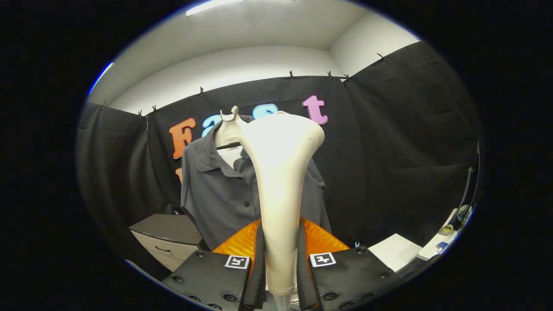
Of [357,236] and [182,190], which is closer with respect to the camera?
[182,190]

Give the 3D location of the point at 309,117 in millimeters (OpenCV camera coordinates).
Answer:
(232, -406, 1072)

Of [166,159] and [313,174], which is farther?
[166,159]

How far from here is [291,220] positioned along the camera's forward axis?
11.2 centimetres

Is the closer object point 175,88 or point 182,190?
point 182,190

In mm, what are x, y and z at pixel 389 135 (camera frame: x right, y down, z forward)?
(863, -229, 849)

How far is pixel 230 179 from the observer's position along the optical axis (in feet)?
1.30

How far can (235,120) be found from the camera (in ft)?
1.42

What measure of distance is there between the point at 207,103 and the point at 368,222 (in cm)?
197.8

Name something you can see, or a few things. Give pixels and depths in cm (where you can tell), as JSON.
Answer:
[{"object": "grey drawer cabinet", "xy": [166, 237]}, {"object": "pale mannequin torso", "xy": [228, 129], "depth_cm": 43.0}, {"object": "dark grey short-sleeved shirt", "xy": [216, 190], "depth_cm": 39.7}, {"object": "cream-coloured garment steamer", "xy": [278, 181], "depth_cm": 12.0}]

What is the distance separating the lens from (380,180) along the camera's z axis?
969 mm

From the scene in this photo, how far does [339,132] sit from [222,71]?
4.622 ft

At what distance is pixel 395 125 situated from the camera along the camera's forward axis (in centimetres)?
77.7

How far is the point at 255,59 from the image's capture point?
120.3 centimetres

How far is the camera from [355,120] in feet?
3.59

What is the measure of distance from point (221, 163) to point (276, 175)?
317mm

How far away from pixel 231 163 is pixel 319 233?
35.5 cm

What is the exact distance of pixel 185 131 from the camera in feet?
3.39
